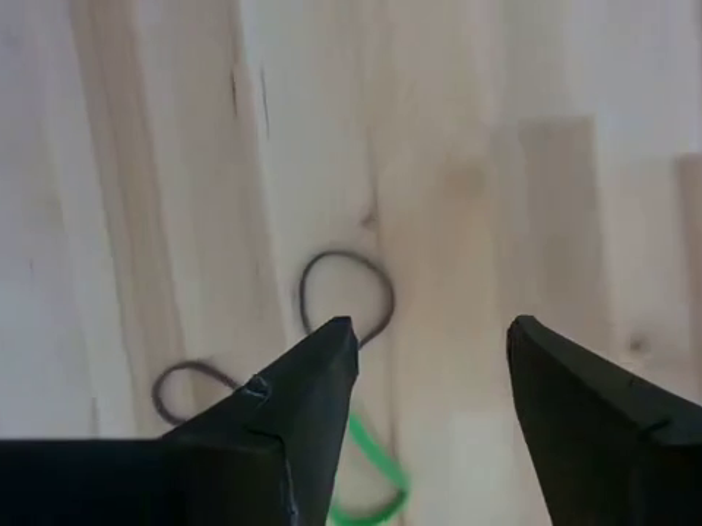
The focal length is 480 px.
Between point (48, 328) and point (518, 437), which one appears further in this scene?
point (48, 328)

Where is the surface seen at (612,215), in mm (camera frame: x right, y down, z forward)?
(103, -19, 179)

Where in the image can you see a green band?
[367, 475]

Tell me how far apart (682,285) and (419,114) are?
0.410 feet

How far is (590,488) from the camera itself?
2.74 inches

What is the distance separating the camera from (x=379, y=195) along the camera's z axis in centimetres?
19.2

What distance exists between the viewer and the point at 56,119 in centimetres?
20.9

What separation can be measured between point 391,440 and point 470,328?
0.058 meters

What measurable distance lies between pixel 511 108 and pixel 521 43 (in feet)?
0.084

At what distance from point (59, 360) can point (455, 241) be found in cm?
18.0

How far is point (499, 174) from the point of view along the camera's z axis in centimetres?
18.4

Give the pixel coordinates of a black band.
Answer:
(345,300)

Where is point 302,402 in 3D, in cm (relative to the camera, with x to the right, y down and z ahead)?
(-0.7, 1.9, 6.7)

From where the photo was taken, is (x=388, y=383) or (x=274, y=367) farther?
(x=388, y=383)

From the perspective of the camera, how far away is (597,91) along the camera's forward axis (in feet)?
0.577

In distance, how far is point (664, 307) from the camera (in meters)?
0.179

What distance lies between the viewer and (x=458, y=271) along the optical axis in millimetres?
190

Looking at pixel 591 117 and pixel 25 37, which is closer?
pixel 591 117

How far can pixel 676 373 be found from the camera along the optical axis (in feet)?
0.590
